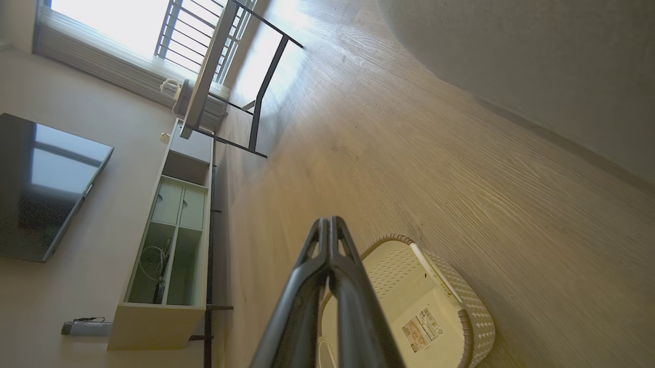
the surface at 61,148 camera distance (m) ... 1.64
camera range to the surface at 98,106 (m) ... 2.32
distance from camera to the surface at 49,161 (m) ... 1.53
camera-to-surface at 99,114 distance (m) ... 2.25
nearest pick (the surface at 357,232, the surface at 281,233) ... surface at 357,232
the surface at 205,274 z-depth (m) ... 1.36
